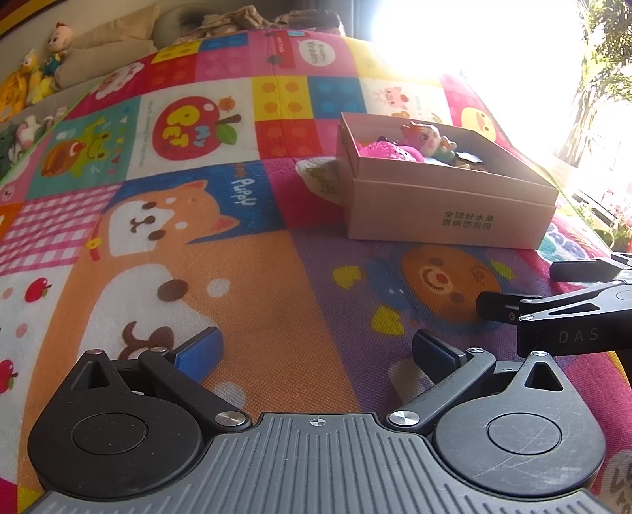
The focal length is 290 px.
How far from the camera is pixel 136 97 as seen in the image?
39.7 centimetres

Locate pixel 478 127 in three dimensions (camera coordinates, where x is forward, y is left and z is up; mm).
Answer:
(549, -366, 303)

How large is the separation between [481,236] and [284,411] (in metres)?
0.211

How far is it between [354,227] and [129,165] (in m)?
0.358

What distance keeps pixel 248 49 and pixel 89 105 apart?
33.9cm

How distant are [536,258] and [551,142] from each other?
177.4 centimetres

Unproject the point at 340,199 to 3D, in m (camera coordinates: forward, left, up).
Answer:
(0.294, -0.024, 0.062)

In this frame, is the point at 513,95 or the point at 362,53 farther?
the point at 513,95

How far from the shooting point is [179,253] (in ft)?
0.717

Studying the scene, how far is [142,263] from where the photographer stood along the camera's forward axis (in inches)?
8.18

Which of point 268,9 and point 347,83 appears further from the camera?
point 268,9

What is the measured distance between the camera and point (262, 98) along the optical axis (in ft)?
1.441

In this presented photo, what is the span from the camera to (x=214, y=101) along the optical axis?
421mm

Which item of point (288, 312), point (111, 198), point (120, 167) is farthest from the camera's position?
point (120, 167)

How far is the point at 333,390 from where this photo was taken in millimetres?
136

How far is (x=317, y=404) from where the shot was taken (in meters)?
0.130

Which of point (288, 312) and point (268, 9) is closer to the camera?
point (288, 312)

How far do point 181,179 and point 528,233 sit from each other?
0.395m

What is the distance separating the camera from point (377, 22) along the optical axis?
28.70 inches

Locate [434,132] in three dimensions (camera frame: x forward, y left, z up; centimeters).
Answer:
(31.4, -14.3, 15.7)

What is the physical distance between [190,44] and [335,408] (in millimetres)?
695

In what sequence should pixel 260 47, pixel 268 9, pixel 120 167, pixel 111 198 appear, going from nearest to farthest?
pixel 111 198
pixel 120 167
pixel 260 47
pixel 268 9

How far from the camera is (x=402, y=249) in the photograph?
23.1cm
